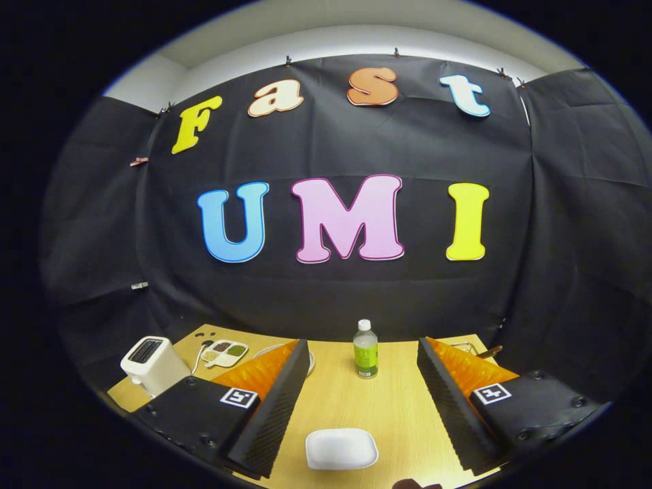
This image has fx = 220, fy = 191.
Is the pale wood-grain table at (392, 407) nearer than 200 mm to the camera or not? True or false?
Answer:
False
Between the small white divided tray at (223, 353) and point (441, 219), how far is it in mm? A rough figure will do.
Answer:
Roughly 900 mm
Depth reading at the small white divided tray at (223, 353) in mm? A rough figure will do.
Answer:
Roughly 629 mm
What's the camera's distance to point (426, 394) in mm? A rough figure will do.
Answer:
Roughly 379 mm
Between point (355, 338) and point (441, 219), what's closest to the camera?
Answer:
Point (355, 338)
